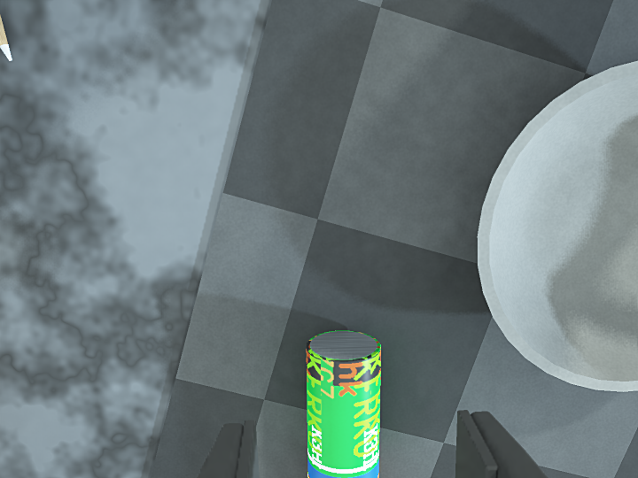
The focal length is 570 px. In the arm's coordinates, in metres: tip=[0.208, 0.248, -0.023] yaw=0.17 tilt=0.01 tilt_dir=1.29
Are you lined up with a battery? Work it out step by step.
Battery: pixel (343, 404)
Spot straight below the gripper: (346, 388)
Error right in the image ≈ -0.001 m
Error up in the image ≈ -0.005 m
Image right, in the arm's axes = (cos(yaw), sin(yaw)) = (cos(0.17), sin(0.17)) = (0.986, 0.169)
Image up, in the arm's axes = (-sin(yaw), cos(yaw)) = (-0.169, 0.986)
Move = error right × image right + error up × image up = -0.001 × (0.986, 0.169) + (-0.005) × (-0.169, 0.986) = (0.000, -0.005) m
New position = tip + move = (0.208, 0.248) + (0.000, -0.005) = (0.208, 0.243) m
Length of the move = √(0.000² + (-0.005)²) = 0.005 m
Lined up (within 0.02 m)? 0.005 < 0.02, so yes
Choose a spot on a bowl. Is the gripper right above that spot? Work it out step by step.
Bowl: pixel (570, 235)
Spot straight below the gripper: (346, 388)
Error right in the image ≈ 0.066 m
Error up in the image ≈ 0.035 m
Image right, in the arm's axes = (cos(yaw), sin(yaw)) = (cos(0.17), sin(0.17)) = (0.986, 0.169)
Image up, in the arm's axes = (-sin(yaw), cos(yaw)) = (-0.169, 0.986)
Move = error right × image right + error up × image up = 0.066 × (0.986, 0.169) + 0.035 × (-0.169, 0.986) = (0.059, 0.046) m
New position = tip + move = (0.208, 0.248) + (0.059, 0.046) = (0.267, 0.294) m
Length of the move = √(0.059² + 0.046²) = 0.075 m
Lined up (within 0.02 m)? 0.075 ≥ 0.02, so no
